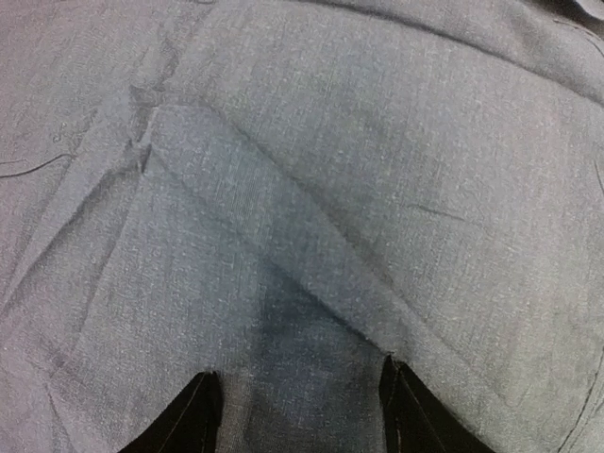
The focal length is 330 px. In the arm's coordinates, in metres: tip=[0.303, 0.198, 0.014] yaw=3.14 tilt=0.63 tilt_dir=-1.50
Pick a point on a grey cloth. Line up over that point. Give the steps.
Grey cloth: pixel (274, 193)
Where the gripper would land: (297, 388)
Error right in the image ~ -0.007 m
Error up in the image ~ 0.063 m
Image right, in the arm's axes = (cos(yaw), sin(yaw)) = (cos(3.14), sin(3.14)) = (-1.000, 0.002)
Image up, in the arm's axes = (-sin(yaw), cos(yaw)) = (-0.002, -1.000)
Move = error right * image right + error up * image up = -0.007 * (-1.000, 0.002) + 0.063 * (-0.002, -1.000) = (0.007, -0.063) m
Target = tip + move = (0.303, 0.198) + (0.007, -0.063) = (0.310, 0.135) m
Distance to move = sqrt(0.007**2 + (-0.063)**2) = 0.063 m
Already lined up (within 0.02 m)? 0.063 >= 0.02, so no
